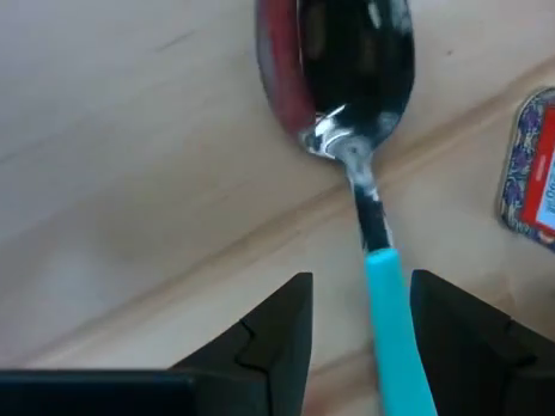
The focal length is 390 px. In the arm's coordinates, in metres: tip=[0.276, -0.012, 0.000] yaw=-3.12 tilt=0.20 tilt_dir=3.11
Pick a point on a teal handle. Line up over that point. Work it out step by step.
Teal handle: pixel (396, 323)
Going straight down, the gripper lands at: (362, 282)
Offset right in the picture ≈ 0.011 m
Offset up in the picture ≈ -0.014 m
Picture right, in the arm's axes = (cos(yaw), sin(yaw)) = (cos(-3.12), sin(-3.12)) = (-1.000, -0.022)
Picture up, in the arm's axes = (-sin(yaw), cos(yaw)) = (0.022, -1.000)
Move = offset right · picture right + offset up · picture up = 0.011 · (-1.000, -0.022) + (-0.014) · (0.022, -1.000) = (-0.011, 0.014) m
Target = tip + move = (0.276, -0.012) + (-0.011, 0.014) = (0.265, 0.002) m
Distance to move = √((-0.011)² + 0.014²) = 0.018 m
Lined up before moving (within 0.02 m)? 0.018 < 0.02, so yes
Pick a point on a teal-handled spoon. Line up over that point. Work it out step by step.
Teal-handled spoon: pixel (349, 133)
Going straight down, the gripper lands at: (362, 282)
Offset right in the picture ≈ -0.003 m
Offset up in the picture ≈ 0.042 m
Picture right, in the arm's axes = (cos(yaw), sin(yaw)) = (cos(-3.12), sin(-3.12)) = (-1.000, -0.022)
Picture up, in the arm's axes = (-sin(yaw), cos(yaw)) = (0.022, -1.000)
Move = offset right · picture right + offset up · picture up = -0.003 · (-1.000, -0.022) + 0.042 · (0.022, -1.000) = (0.004, -0.042) m
Target = tip + move = (0.276, -0.012) + (0.004, -0.042) = (0.280, -0.054) m
Distance to move = √(0.004² + (-0.042)²) = 0.042 m
Lined up before moving (within 0.02 m)? 0.042 ≥ 0.02, so no
